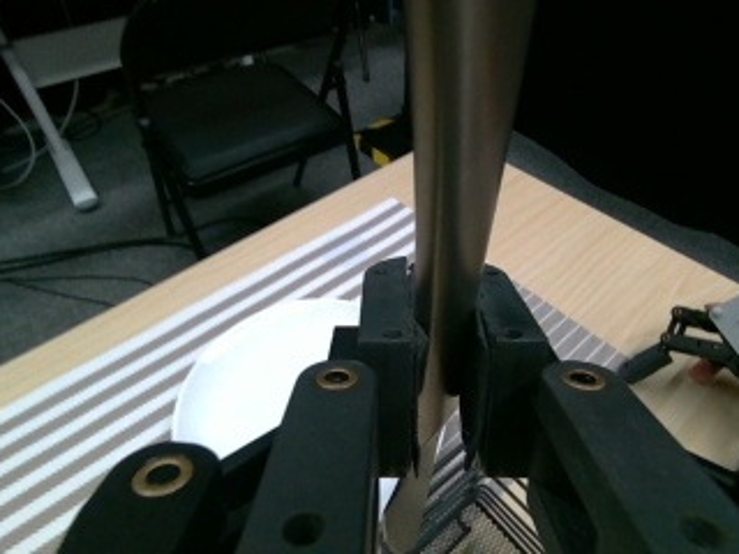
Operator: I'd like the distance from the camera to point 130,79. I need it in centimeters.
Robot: Around 82.7 centimeters
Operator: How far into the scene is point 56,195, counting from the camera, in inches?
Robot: Around 66.6 inches
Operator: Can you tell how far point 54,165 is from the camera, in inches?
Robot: Around 71.4 inches
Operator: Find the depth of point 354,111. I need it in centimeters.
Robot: Around 196.2 centimeters
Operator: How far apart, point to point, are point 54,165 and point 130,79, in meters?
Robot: Around 1.230 meters
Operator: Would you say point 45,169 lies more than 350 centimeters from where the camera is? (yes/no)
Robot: No
